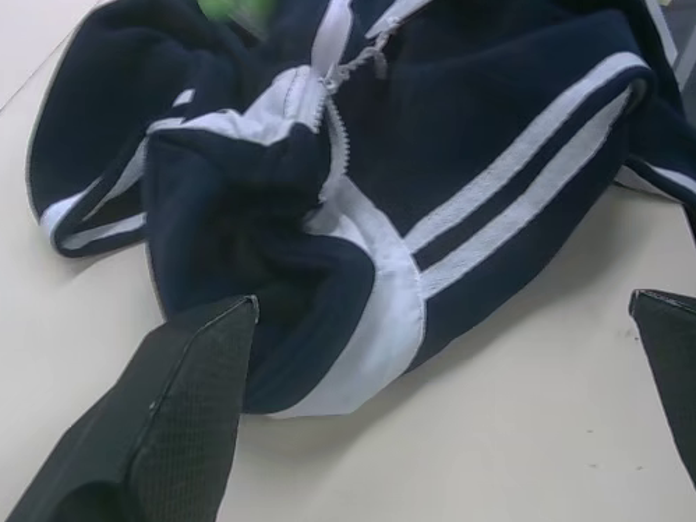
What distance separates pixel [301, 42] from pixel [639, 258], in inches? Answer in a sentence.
Measured point to point, pixel [301, 42] and pixel [639, 258] are 6.9 inches apart.
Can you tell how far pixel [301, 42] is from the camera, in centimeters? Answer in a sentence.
Looking through the camera, pixel [301, 42] is about 24.5 centimeters away.
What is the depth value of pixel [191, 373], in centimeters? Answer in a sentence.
Pixel [191, 373] is at a depth of 7.1 centimeters.
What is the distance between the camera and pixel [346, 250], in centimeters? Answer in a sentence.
The camera is separated from pixel [346, 250] by 19.7 centimeters.
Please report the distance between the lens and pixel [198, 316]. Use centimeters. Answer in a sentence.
In camera coordinates, pixel [198, 316] has a depth of 8.6 centimeters.
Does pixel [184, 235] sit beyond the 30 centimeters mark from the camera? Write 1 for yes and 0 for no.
0
